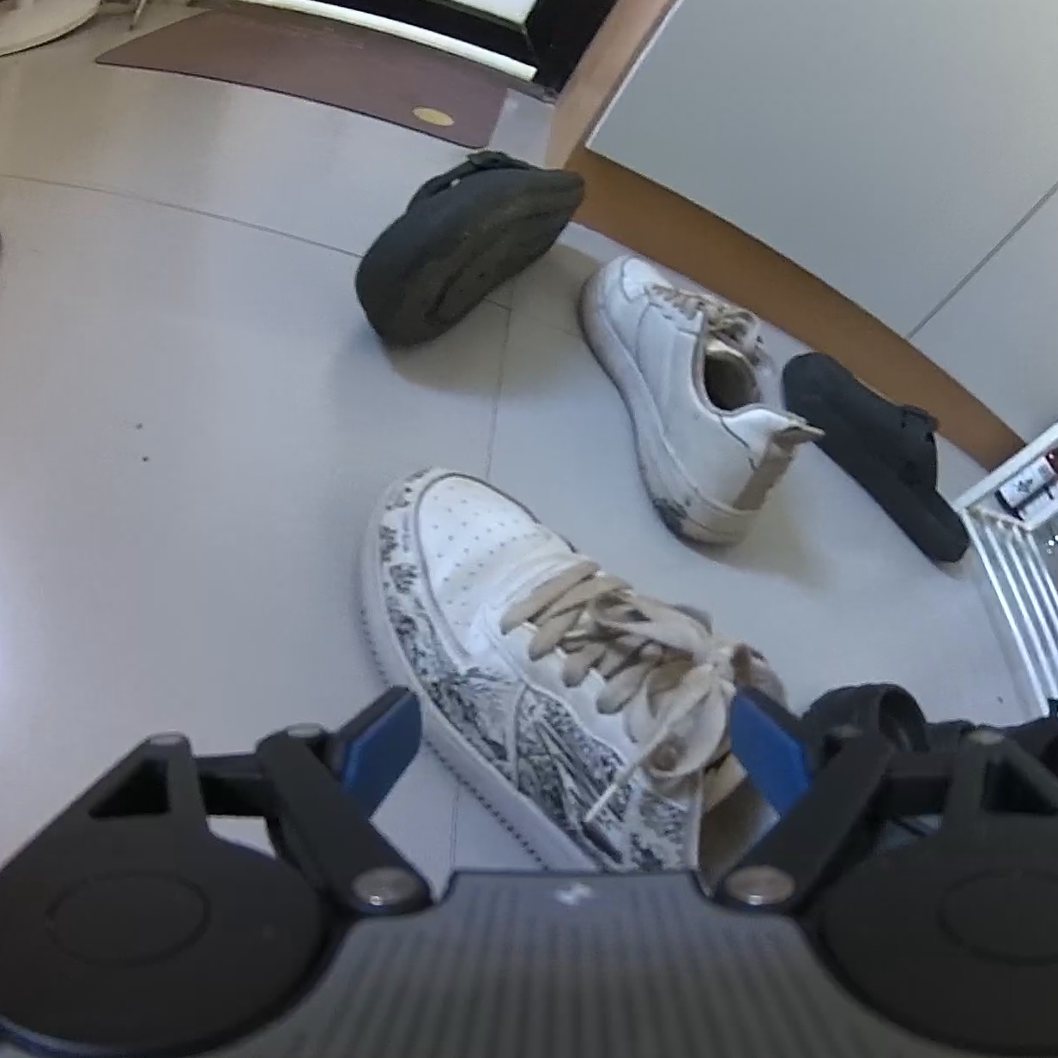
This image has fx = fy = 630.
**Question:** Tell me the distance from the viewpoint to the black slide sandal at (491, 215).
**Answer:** 35.8 centimetres, roughly.

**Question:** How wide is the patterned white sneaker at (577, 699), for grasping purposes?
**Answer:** Approximately 11.3 centimetres.

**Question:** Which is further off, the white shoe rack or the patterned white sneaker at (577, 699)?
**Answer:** The white shoe rack sits farther back.

